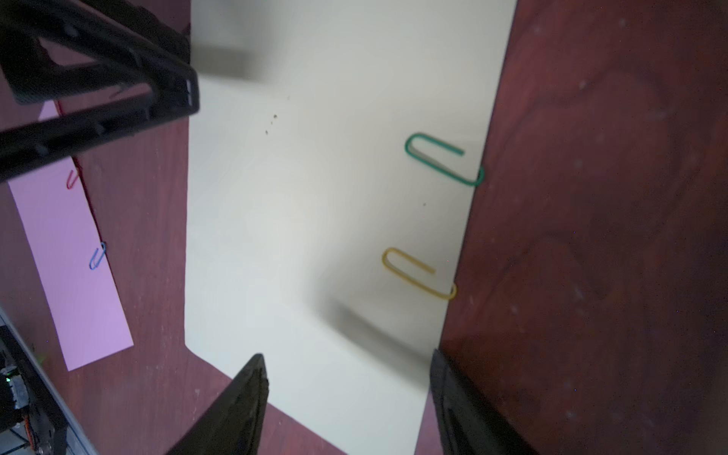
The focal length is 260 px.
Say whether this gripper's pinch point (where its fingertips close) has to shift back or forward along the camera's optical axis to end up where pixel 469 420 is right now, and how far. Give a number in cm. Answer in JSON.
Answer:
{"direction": "back", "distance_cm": 2.7}

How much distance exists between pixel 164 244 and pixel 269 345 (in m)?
0.097

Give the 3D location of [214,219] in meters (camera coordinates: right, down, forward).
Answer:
(-0.076, -0.002, 0.142)

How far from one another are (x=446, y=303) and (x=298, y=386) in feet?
0.281

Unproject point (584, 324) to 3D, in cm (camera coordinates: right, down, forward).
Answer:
(6.9, 2.8, 7.6)

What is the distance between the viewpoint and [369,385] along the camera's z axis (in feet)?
0.359

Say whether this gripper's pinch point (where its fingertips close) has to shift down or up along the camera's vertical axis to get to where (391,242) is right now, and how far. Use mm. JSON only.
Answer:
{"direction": "up", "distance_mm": 44}

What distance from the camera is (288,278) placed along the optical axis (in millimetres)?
123

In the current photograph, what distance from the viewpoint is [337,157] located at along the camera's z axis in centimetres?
10.5

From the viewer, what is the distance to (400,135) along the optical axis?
0.093m

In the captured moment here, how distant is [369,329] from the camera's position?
107mm

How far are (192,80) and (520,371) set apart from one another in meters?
0.149

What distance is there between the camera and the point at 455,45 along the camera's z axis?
3.26 inches

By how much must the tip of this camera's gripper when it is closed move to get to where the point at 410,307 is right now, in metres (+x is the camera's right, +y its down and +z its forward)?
(0.022, -0.020, 0.003)

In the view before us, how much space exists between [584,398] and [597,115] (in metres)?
0.077

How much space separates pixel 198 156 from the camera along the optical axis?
0.142 m

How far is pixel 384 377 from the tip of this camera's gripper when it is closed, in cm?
1.9

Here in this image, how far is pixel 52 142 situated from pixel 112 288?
0.519ft

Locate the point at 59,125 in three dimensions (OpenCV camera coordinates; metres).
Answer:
(-0.104, -0.033, 0.091)

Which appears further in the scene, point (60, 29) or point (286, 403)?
point (286, 403)

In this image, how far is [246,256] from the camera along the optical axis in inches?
5.27

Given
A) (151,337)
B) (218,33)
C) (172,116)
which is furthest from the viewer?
(151,337)

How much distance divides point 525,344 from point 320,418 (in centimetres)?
9.7

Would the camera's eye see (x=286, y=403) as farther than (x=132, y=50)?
Yes

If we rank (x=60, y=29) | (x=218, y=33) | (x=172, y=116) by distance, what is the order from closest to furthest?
(x=60, y=29), (x=172, y=116), (x=218, y=33)

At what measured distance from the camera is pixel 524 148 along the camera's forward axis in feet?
0.254

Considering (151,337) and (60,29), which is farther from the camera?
(151,337)
